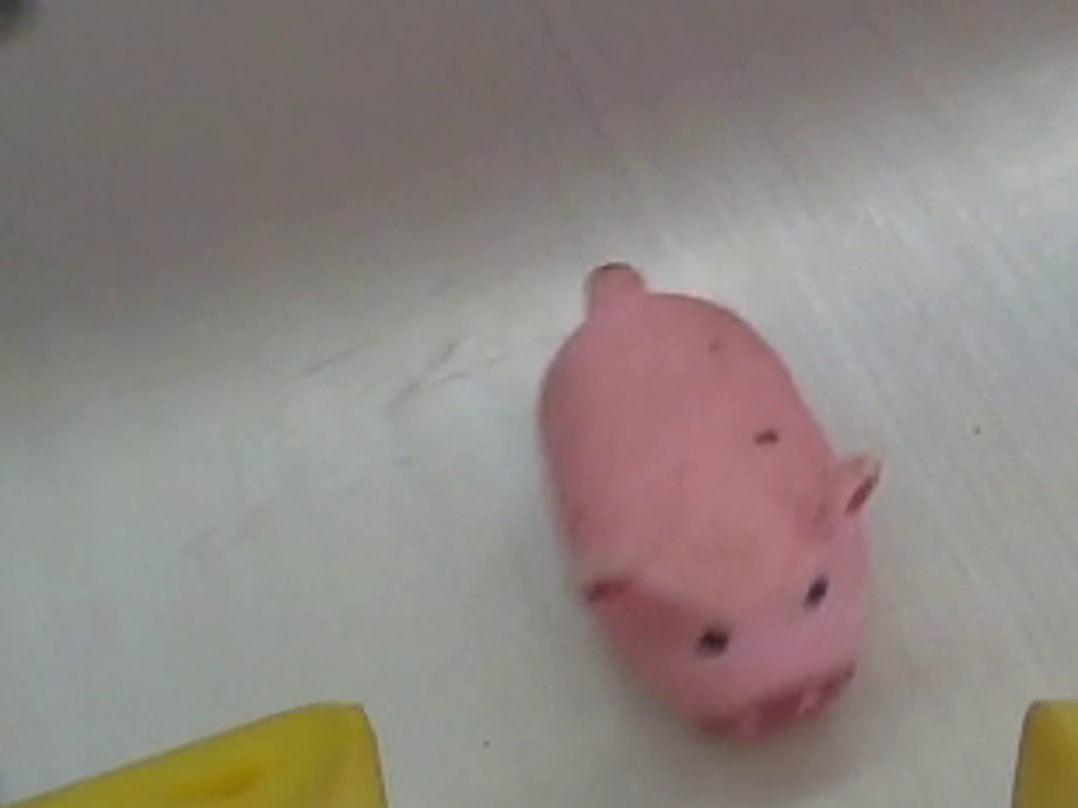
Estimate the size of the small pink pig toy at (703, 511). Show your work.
True size ≈ 4.6 cm
Opposite edges: (558, 353), (852, 673)
Size in the image = √((852 - 558)² + (673 - 353)²) = 435 px
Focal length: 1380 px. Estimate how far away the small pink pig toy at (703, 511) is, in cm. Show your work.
Distance from the camera = focal length · true size / size in the image = 1380 · 4.6 / 435 = 14.6 cm
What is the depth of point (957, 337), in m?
0.17
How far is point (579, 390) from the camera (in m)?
0.15
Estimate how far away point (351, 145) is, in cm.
19.1
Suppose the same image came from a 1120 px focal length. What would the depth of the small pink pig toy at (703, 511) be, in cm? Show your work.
Distance from the camera = focal length · true size / size in the image = 1120 · 4.6 / 435 = 11.8 cm
